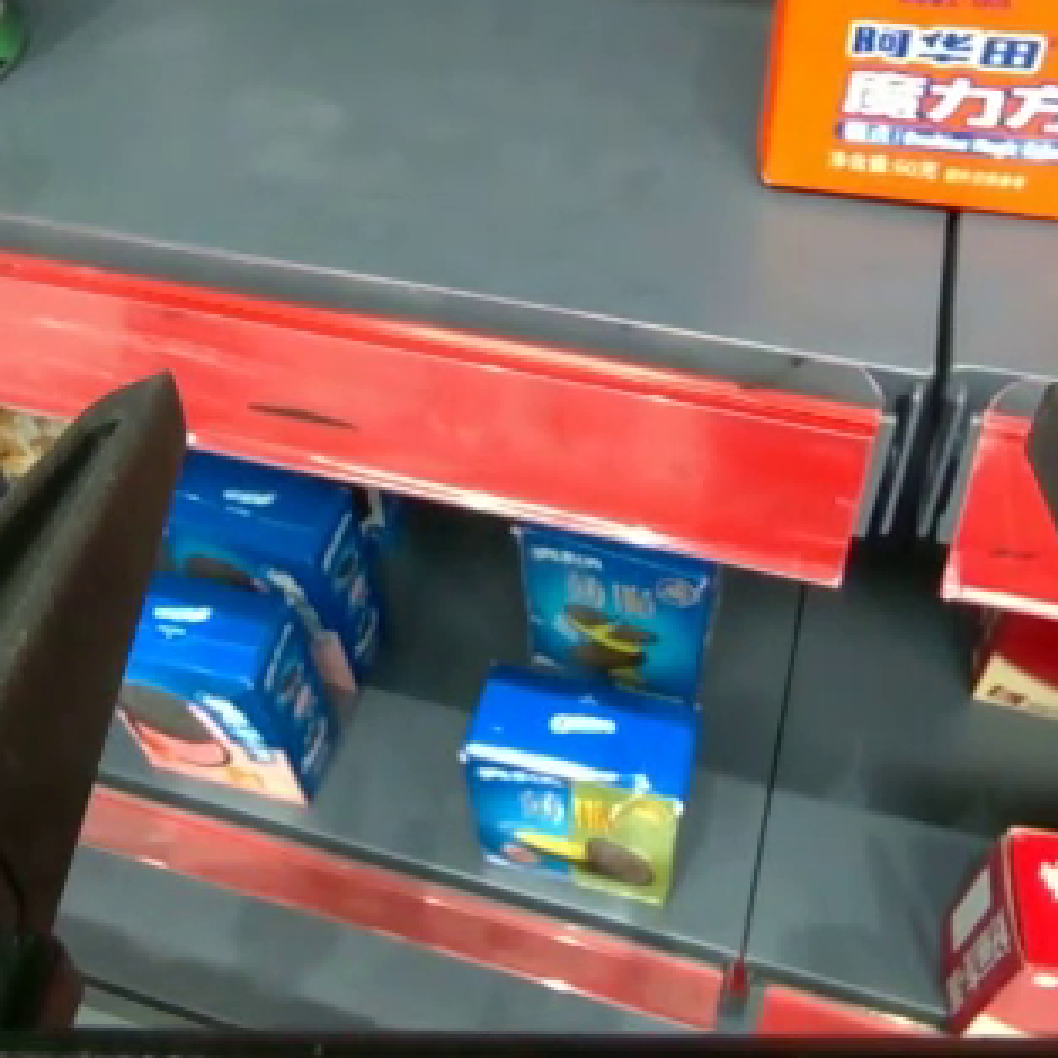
the dark blue cracker box @ [583, 748] - width - 9.7 cm.
viewer distance to the dark blue cracker box @ [583, 748] - 48.7 cm.
